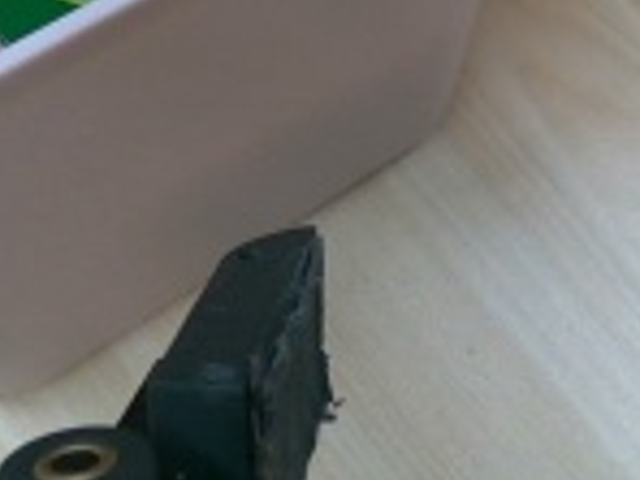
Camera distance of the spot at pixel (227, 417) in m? 0.075 m
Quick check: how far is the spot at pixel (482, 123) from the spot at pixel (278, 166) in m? 0.078 m
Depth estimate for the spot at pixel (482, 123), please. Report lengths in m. 0.256 m
